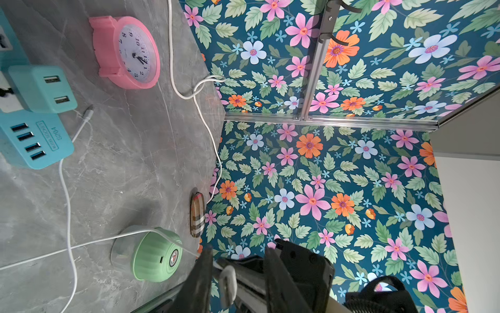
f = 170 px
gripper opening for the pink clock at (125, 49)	0.104 meters
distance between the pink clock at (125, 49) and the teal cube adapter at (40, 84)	0.158 meters
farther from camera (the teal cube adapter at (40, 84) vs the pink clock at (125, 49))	the pink clock
